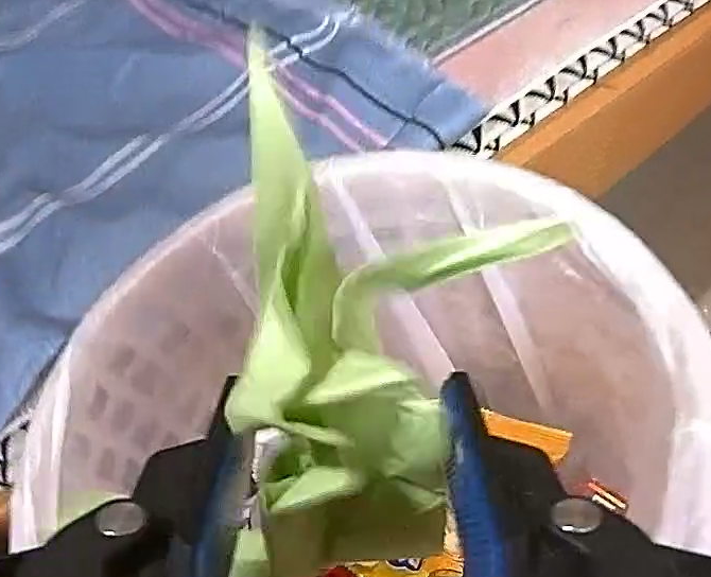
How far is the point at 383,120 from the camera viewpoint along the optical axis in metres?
0.392

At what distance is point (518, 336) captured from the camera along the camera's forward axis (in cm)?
31.5

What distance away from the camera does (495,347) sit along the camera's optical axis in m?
0.331

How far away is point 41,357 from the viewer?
32.0cm

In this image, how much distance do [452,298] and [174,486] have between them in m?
0.239

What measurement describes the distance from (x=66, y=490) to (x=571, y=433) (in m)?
0.249

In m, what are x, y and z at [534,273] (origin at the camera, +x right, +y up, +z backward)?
(0.077, 0.006, -0.274)

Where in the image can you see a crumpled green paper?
[331,390]

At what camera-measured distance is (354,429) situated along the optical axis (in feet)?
0.323

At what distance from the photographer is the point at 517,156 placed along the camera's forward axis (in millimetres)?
404

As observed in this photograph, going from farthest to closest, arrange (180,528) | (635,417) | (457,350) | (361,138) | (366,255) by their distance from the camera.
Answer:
(361,138), (457,350), (366,255), (635,417), (180,528)

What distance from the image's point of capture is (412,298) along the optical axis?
0.327 meters

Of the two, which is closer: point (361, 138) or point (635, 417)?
point (635, 417)

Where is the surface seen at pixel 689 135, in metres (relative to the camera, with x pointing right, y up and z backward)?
(0.454, 0.200, -0.788)

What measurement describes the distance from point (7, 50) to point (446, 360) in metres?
0.532

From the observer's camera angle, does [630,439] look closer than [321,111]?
Yes

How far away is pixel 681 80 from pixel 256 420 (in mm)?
494

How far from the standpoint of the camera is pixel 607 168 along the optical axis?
1.534 ft
